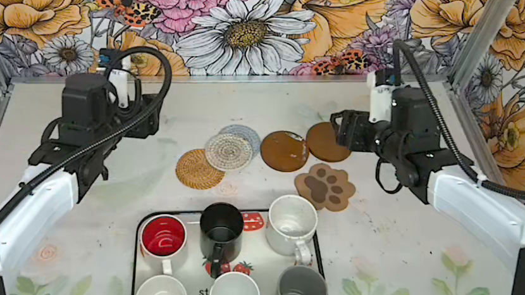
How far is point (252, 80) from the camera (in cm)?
130.3
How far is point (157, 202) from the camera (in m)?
1.013
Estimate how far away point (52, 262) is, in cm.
93.0
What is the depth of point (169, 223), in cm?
88.3
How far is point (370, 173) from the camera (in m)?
0.825
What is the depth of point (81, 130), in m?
0.659
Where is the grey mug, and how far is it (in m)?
(303, 291), 0.849 m
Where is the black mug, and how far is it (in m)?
(221, 225), 0.921 m
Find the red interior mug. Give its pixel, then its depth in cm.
(164, 236), 93.1 cm
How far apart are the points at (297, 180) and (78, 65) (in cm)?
64.2
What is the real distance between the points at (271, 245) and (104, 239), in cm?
32.7
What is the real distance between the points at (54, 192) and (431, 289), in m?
0.715
